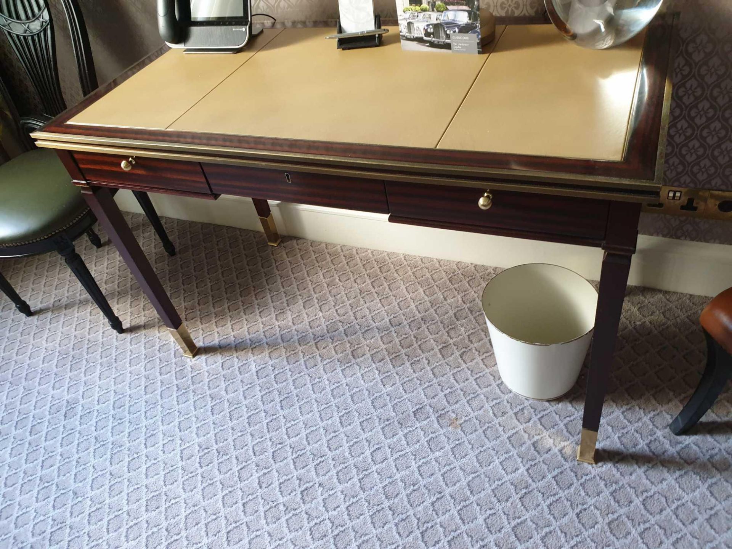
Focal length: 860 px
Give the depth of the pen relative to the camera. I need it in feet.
Roughly 6.4 feet
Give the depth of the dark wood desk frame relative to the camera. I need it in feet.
Roughly 5.3 feet
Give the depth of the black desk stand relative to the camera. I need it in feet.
Roughly 6.4 feet
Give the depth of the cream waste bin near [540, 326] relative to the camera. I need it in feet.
Roughly 7.1 feet
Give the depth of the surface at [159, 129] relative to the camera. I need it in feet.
Roughly 6.0 feet
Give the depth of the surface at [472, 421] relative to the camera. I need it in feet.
Roughly 6.8 feet
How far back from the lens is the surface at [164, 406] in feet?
Roughly 7.5 feet
